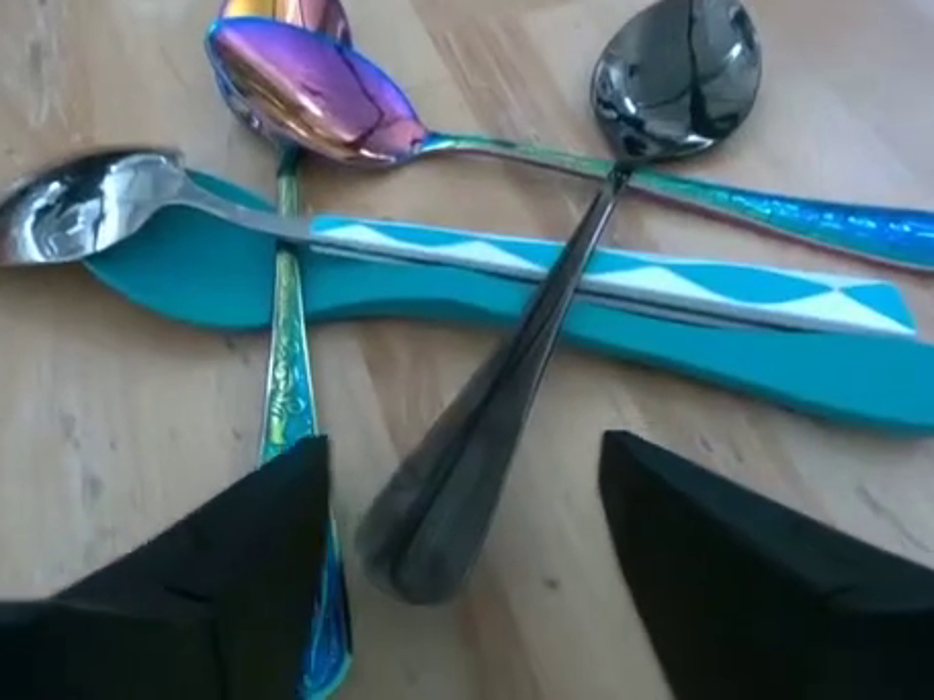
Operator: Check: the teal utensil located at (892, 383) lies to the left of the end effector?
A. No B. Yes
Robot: A
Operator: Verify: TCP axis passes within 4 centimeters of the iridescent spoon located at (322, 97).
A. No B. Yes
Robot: A
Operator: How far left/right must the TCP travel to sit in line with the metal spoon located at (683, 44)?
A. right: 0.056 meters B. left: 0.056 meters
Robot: A
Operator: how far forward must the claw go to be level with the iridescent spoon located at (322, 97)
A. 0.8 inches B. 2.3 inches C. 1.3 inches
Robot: B
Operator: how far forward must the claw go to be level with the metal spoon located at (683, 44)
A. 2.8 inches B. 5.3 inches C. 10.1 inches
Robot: A
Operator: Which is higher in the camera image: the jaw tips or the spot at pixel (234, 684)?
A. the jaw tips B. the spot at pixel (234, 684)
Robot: A
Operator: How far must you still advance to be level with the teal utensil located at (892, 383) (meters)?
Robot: 0.012 meters
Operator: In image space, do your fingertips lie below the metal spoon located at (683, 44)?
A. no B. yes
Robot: B
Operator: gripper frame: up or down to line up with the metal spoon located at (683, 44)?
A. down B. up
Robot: B
